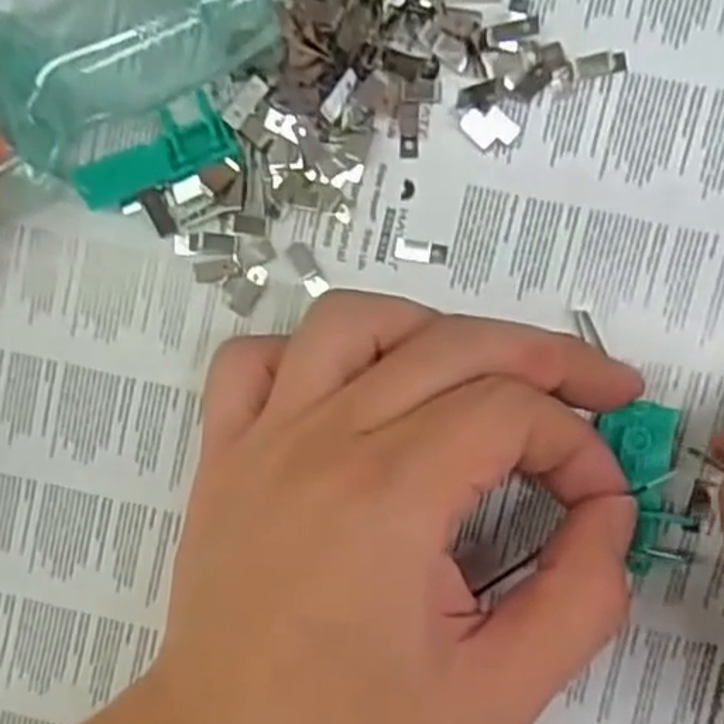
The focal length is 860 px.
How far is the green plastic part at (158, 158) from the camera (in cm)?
22.6
